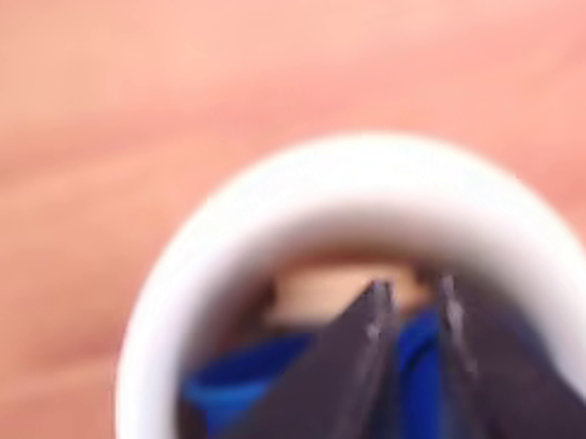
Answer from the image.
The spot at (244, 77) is 0.00 m above the table.
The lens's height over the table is 0.26 m.
